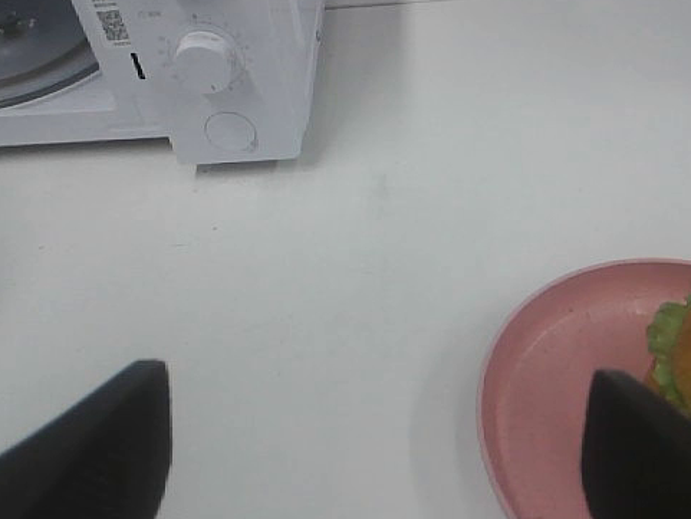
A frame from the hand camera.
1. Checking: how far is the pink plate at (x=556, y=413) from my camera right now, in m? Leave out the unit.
0.376
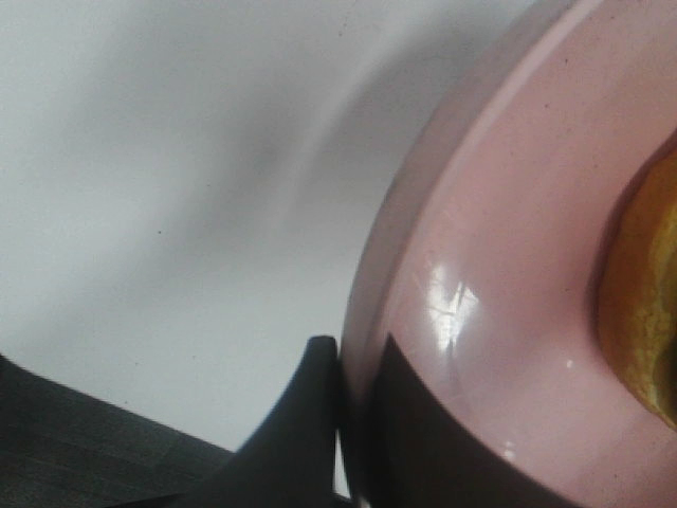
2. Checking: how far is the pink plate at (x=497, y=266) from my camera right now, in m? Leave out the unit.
0.131
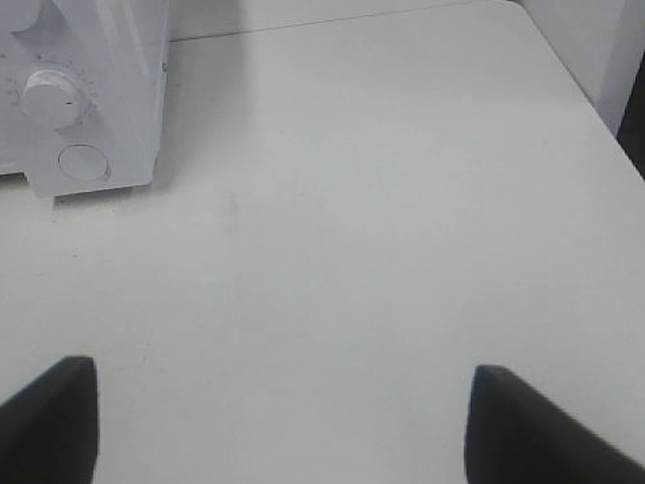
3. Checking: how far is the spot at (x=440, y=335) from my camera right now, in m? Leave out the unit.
0.430
